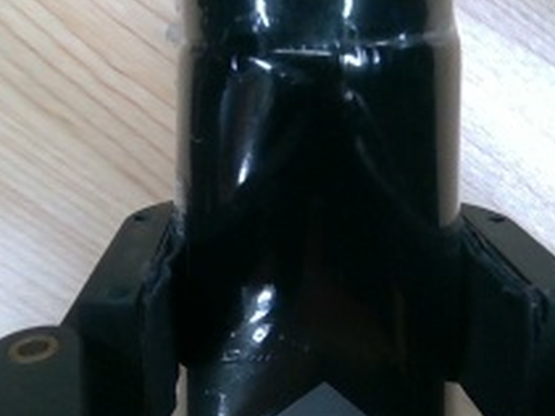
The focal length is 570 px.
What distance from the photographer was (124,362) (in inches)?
2.81

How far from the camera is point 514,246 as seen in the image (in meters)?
0.086

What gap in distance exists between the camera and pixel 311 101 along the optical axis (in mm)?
73

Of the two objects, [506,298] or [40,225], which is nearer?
[506,298]

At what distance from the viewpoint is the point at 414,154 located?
76mm

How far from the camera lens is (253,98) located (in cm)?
7.5

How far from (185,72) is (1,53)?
3.61 inches

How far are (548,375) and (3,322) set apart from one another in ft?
0.433

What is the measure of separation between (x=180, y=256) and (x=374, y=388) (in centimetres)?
3.3

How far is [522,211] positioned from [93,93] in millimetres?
107

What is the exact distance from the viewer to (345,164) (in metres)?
0.075

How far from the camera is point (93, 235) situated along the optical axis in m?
0.145

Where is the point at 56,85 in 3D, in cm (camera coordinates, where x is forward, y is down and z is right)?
(14.5, -3.1, -5.7)

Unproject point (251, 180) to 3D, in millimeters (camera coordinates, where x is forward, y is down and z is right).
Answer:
(76, -4, -4)

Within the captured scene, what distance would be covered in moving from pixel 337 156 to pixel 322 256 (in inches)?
0.53

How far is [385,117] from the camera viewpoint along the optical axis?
0.074 metres

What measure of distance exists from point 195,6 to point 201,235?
1.23 inches

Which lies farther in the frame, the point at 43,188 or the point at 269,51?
the point at 43,188

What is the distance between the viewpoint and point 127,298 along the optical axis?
0.070 metres

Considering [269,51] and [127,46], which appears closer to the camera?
[269,51]

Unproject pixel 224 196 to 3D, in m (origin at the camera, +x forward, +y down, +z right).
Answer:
(0.078, -0.002, -0.007)
